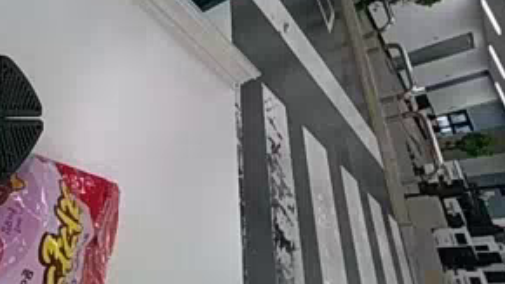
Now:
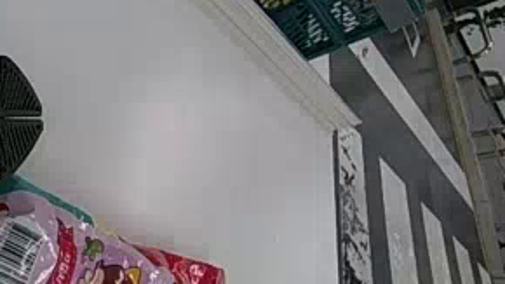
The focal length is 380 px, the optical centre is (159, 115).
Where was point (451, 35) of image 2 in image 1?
[361, 12]
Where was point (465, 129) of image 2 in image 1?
[375, 96]
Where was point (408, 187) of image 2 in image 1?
[328, 152]
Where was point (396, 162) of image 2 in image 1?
[317, 130]
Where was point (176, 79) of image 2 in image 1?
[36, 20]
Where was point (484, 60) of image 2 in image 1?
[388, 33]
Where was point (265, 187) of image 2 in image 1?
[154, 141]
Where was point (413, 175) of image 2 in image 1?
[333, 140]
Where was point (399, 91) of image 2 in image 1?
[318, 64]
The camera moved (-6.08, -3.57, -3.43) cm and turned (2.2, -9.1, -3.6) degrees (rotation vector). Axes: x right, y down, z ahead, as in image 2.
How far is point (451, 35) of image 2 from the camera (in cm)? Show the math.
In image 1: (361, 12)
Lens distortion: small
With the camera's turn undone = (361, 12) rotated by (-2.2, 9.1, 3.6) degrees = (450, 33)
Parallax in y = 33 - 35 = -2 px, too small to triangulate
Estimated depth ≈ 729.0 cm
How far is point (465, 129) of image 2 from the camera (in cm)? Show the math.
In image 1: (375, 96)
Lens distortion: small
With the camera's turn undone = (375, 96) rotated by (-2.2, 9.1, 3.6) degrees = (464, 126)
Parallax in y = 126 - 129 = -3 px, too small to triangulate
Estimated depth ≈ 567.6 cm
